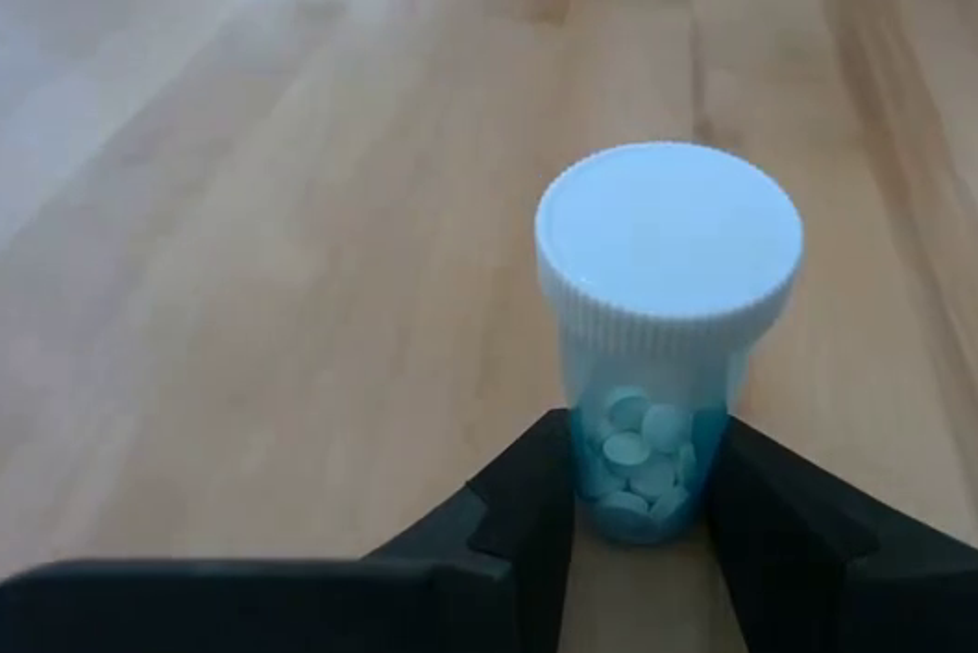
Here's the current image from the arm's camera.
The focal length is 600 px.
[request] Would the white cap make it through a 4 cm-wide passage?
[reply] Yes
[request] Depth to the white cap, please. Reply in plain English.
[reply] 6.4 cm from the camera.
